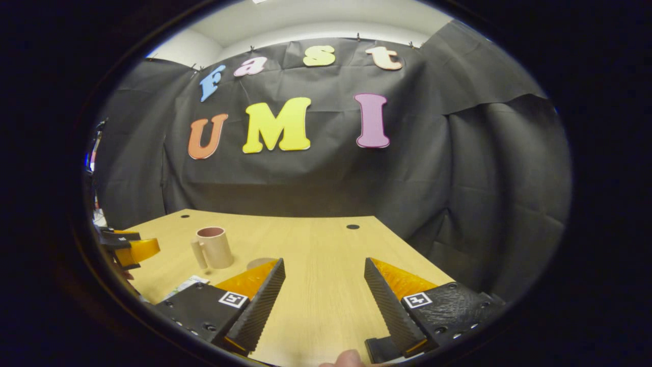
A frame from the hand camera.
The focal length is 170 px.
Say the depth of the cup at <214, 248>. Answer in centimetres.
28
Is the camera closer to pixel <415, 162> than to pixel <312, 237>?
no
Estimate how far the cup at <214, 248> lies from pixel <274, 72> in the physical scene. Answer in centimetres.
108
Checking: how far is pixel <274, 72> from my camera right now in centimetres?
74
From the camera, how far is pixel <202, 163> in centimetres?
73
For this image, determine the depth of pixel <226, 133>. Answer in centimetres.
74
